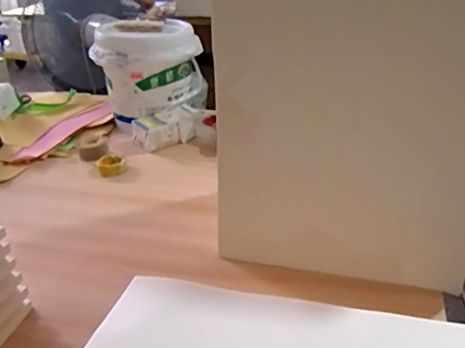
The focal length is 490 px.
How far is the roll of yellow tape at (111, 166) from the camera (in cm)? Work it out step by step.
Endpoints: (96, 165), (126, 165)
Physical size ≈ 6.8 cm
Apparent size = 126 - 96 = 30 px
Distance from the camera = focal length · physical size / apparent size = 490 · 6.8 / 30 = 111.1 cm
